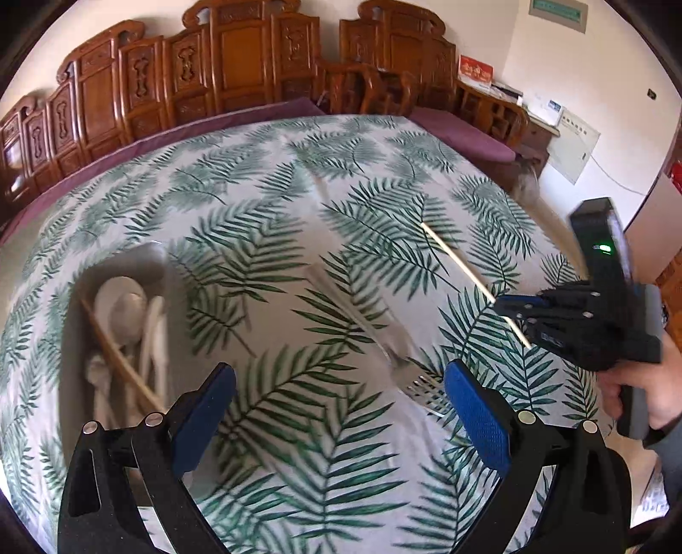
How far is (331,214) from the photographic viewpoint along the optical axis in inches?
11.93

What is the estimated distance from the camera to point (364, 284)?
24.7 centimetres

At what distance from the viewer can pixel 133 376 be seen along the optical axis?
14.8 centimetres

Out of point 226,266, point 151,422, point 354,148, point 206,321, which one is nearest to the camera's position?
point 151,422

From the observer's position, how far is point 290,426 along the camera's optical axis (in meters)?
0.167

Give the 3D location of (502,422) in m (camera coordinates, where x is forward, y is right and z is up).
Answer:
(0.066, 0.053, -0.043)

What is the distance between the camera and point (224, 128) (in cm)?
74.0

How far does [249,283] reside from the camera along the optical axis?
23.6 cm

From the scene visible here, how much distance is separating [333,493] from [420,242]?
10.37 inches

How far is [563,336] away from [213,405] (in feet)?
0.699

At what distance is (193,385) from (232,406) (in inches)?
1.45

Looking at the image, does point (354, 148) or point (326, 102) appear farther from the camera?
point (326, 102)

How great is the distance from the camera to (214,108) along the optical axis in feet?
2.750

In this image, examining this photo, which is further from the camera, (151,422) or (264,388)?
(264,388)

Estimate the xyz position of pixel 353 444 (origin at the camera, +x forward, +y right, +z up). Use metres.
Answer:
(0.163, 0.009, -0.110)

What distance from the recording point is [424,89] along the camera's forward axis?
1.059m

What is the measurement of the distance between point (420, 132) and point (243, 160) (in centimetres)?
42.8
